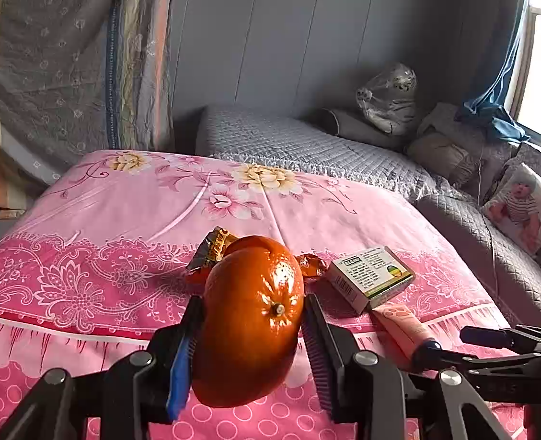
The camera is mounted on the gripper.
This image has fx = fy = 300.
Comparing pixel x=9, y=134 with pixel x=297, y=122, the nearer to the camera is pixel x=9, y=134.
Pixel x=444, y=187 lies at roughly 132 centimetres from the camera.
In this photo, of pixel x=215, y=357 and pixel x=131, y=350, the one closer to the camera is pixel x=215, y=357.
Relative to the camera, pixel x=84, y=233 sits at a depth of 30 centimetres.
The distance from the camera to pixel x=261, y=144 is 115 centimetres.
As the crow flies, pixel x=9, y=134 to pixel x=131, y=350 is 151 centimetres.
